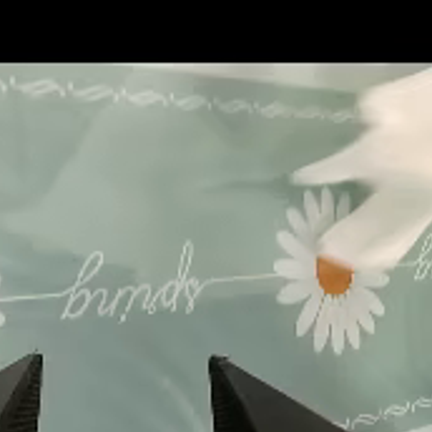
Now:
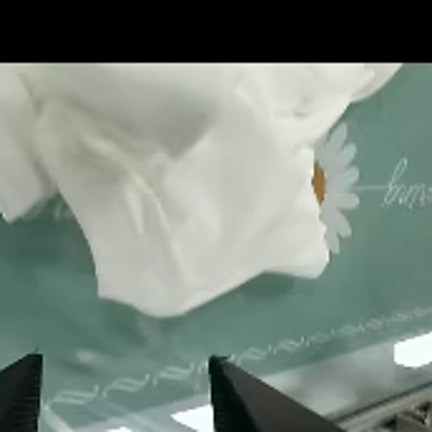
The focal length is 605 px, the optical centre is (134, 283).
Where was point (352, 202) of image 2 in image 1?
[382, 281]
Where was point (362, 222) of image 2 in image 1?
[395, 298]
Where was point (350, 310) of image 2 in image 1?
[393, 384]
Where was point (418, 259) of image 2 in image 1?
out of view
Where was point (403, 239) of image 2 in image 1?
out of view
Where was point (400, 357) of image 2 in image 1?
out of view
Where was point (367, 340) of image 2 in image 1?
[416, 413]
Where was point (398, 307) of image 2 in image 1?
out of view
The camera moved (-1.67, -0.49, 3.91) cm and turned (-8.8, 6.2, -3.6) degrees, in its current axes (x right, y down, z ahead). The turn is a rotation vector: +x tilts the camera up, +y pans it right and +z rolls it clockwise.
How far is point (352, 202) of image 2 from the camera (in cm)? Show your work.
Same point in image 1: (382, 281)
Lens distortion: small
Without the rotation = (382, 281) rotated by (8.8, -6.2, 3.6) degrees = (313, 202)
Disparity in x = 313 - 352 = -39 px
Pixels from centre = 313 - 134 = 179 px
Depth = (focal length · move right - pixels from centre · move ahead) / disparity = (605 · (-1.67) - 179 · 3.91) / (-39) = (-1010.35 - 699.89) / (-39) = -1710.24 / (-39) = 43.9 cm
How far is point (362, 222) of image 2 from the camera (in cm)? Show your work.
Same point in image 1: (395, 298)
Lens distortion: small
Without the rotation = (395, 298) rotated by (8.8, -6.2, 3.6) degrees = (323, 220)
Disparity in x = 323 - 362 = -39 px
Pixels from centre = 323 - 134 = 189 px
Depth = (focal length · move right - pixels from centre · move ahead) / disparity = (605 · (-1.67) - 189 · 3.91) / (-39) = (-1010.35 - 738.99) / (-39) = -1749.34 / (-39) = 44.9 cm
